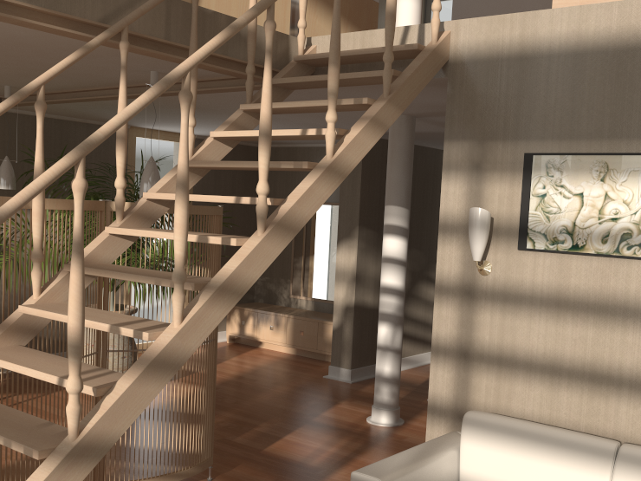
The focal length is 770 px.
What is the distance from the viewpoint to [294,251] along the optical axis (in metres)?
9.23

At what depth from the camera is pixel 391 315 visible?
19.4ft

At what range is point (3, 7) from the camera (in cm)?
340

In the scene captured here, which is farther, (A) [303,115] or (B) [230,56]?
(A) [303,115]

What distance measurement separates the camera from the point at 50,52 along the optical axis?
15.0 ft

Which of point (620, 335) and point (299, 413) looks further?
point (299, 413)

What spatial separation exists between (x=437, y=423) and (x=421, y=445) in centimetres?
64

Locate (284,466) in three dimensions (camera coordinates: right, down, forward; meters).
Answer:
(-0.23, 1.45, 4.89)

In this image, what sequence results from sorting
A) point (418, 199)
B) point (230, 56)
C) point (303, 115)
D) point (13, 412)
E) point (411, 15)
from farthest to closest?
point (418, 199) → point (303, 115) → point (411, 15) → point (230, 56) → point (13, 412)

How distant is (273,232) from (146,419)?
3206mm

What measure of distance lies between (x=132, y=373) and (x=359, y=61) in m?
2.47

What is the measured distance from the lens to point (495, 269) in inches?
156

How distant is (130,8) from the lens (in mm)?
3837

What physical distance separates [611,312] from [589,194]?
0.57 m

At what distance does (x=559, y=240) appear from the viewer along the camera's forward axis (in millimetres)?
3738

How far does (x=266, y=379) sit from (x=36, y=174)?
4356 mm

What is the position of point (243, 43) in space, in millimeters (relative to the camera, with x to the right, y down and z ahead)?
(-434, -1117, 4443)

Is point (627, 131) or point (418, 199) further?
point (418, 199)

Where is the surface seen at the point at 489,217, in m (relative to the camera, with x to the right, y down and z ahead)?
(0.86, -0.11, 3.88)

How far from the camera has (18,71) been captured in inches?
211

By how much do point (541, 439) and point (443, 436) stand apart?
0.54 meters

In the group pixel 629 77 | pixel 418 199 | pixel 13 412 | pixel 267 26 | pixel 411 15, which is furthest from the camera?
pixel 418 199

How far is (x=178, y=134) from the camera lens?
8588mm
